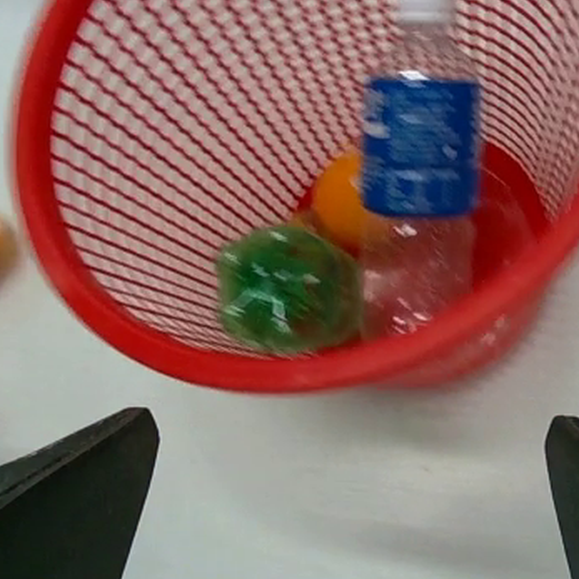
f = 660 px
Lateral offset, tool tip to the green bottle in centimeters?

left by 3.6

Distance from the jaw tips to the green bottle along the approach axis in centimeters? Number only.

13.6

